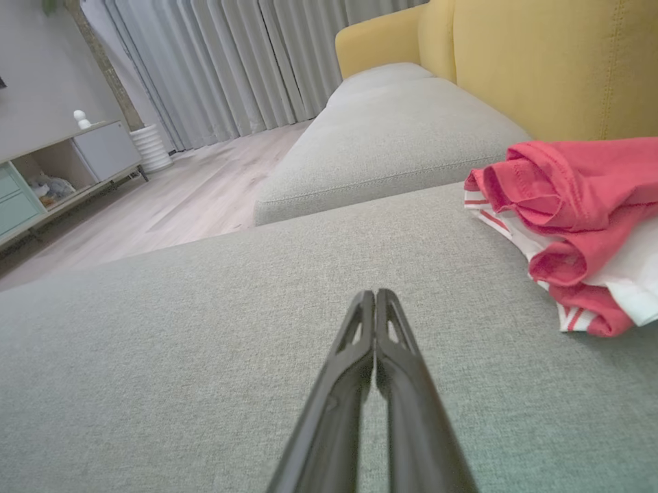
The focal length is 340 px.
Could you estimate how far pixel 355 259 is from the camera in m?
0.282

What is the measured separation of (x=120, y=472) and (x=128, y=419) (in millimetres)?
34

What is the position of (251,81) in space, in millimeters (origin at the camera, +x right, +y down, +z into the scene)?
(-745, -1620, 3560)

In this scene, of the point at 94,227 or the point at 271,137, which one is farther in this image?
the point at 271,137

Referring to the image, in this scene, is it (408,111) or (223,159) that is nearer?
(408,111)

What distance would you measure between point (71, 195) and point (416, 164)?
2.659m

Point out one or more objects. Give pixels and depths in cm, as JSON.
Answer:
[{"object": "yellow backrest", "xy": [617, 62], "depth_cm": 41.2}]

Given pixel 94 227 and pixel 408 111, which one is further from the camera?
pixel 94 227

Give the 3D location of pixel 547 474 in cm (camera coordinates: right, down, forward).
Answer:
(8.7, 9.1, 11.7)

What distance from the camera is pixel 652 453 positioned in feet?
0.359

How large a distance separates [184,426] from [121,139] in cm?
315.3

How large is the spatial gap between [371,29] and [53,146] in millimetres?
2316

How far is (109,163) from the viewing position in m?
2.660

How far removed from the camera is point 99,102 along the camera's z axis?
10.150ft

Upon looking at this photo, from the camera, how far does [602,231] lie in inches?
6.18

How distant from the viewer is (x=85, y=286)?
1.372ft

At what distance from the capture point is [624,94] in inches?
16.60

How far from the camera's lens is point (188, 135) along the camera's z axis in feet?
12.824
